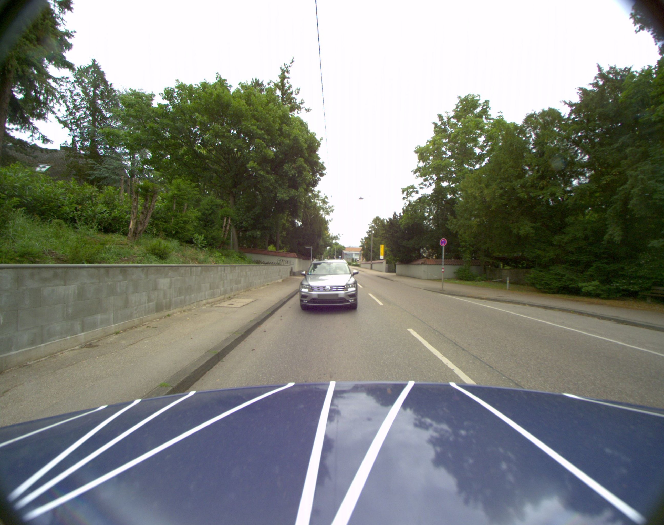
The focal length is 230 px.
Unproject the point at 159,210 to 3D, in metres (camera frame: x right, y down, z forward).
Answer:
(-7.31, -2.31, 9.80)

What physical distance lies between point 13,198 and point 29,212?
55 centimetres

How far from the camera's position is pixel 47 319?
3.19 m

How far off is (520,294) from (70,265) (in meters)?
17.5

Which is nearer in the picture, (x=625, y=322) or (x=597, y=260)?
(x=625, y=322)

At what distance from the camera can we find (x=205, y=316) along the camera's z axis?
20.5 ft

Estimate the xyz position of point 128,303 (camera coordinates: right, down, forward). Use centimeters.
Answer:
(-391, 73, 445)

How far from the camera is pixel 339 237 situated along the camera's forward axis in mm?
38459

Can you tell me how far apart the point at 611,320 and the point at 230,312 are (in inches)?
451

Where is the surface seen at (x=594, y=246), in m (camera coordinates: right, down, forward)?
(13.05, -0.92, 11.66)

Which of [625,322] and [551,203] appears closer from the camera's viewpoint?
[625,322]

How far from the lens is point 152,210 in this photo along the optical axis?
9.46 m

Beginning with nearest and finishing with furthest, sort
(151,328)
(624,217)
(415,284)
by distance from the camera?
(151,328), (624,217), (415,284)

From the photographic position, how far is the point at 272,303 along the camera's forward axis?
28.8 feet

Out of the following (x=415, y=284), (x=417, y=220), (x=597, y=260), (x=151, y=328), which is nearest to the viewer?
(x=151, y=328)

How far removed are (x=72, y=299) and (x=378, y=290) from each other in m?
11.9

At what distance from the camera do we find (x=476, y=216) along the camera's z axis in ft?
45.9

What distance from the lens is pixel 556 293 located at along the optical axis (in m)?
12.1

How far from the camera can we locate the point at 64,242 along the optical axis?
5.44 meters

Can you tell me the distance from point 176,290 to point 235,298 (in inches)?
140

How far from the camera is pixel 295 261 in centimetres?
2332

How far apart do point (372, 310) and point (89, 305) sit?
22.3 ft

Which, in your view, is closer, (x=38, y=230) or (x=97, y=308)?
(x=97, y=308)
